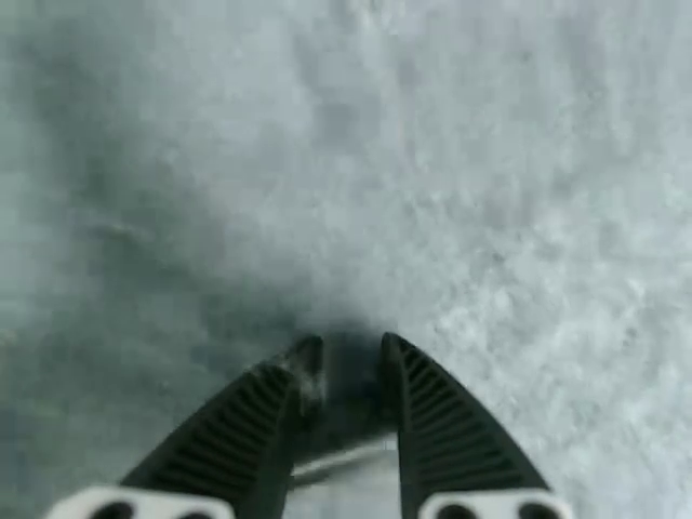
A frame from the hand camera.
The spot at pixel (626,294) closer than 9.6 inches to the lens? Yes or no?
yes
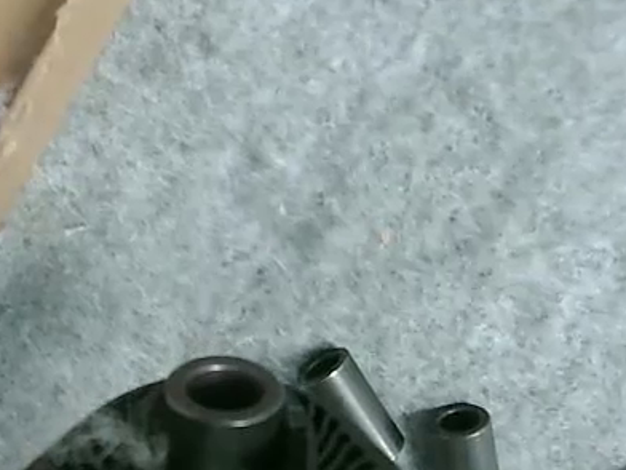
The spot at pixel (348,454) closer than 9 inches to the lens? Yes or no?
yes
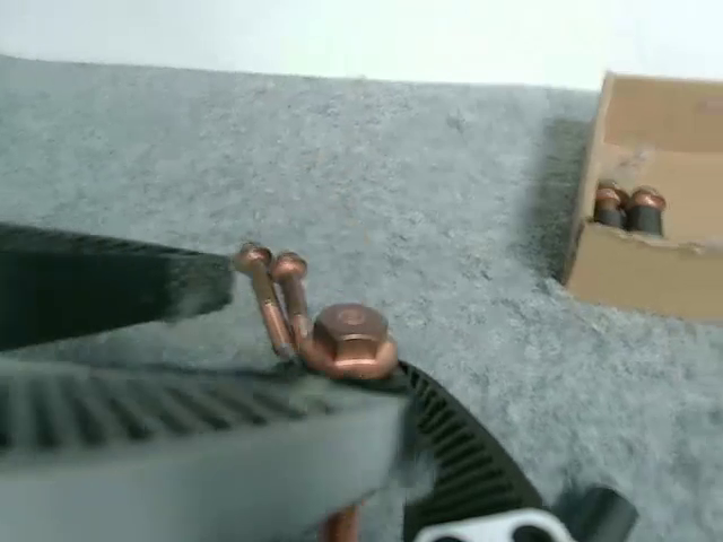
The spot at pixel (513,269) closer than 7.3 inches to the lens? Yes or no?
no
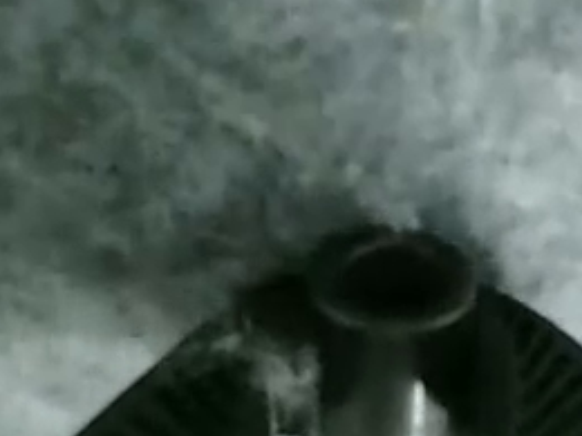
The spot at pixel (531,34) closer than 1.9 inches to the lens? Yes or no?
no
